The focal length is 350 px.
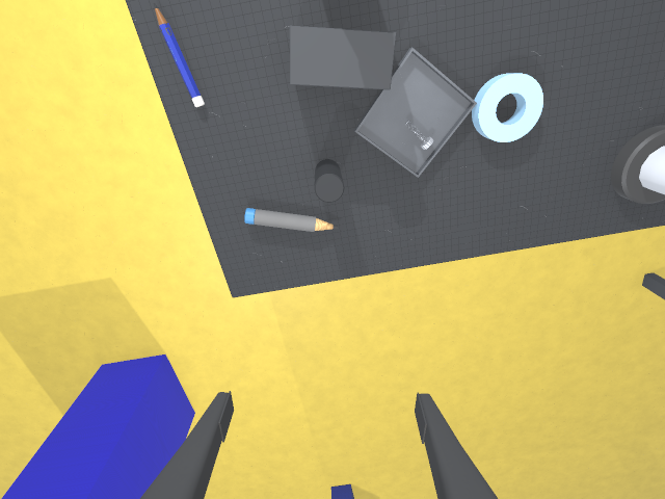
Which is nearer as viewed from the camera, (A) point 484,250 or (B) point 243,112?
(B) point 243,112

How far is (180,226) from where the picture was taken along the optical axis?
50.65 inches

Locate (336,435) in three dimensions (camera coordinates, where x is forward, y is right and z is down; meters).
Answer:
(1.829, 0.019, 0.967)

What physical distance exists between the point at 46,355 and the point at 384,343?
4.857ft

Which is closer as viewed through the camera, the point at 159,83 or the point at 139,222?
the point at 159,83

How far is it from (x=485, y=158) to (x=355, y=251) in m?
0.192

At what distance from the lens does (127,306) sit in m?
1.430

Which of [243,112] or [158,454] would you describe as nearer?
[243,112]

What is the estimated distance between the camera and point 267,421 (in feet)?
5.786

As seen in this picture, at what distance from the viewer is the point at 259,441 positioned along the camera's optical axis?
5.995 feet

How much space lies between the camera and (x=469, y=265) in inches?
55.45

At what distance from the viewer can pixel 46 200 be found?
122.5 cm

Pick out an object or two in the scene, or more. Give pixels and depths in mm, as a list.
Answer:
- bolt (425, 140): 391 mm
- marker (286, 220): 421 mm
- pencil (179, 58): 349 mm
- block (341, 57): 303 mm
- tray (419, 106): 384 mm

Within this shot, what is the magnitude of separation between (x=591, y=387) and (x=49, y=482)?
226.3 centimetres

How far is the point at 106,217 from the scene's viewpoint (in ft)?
4.139

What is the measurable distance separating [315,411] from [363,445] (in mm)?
372

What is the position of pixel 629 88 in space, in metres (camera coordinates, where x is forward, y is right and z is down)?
(0.387, 0.328, -0.177)

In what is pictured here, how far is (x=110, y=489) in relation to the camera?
1108 mm
